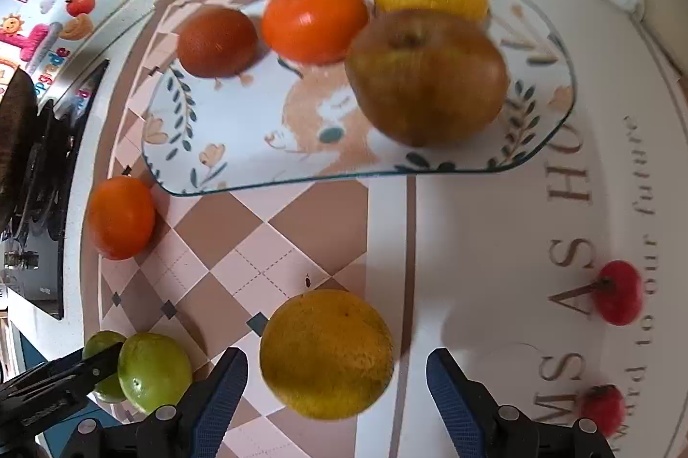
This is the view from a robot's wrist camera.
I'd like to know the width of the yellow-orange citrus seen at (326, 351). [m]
Maybe 0.053 m.

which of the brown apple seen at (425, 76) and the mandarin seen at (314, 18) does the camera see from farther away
The mandarin is the farther one.

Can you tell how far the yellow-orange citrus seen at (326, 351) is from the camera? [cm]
About 10.0 cm from the camera.

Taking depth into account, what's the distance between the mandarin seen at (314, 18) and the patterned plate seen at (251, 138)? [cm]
~8.1 cm

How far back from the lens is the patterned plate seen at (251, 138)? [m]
About 0.162 m.

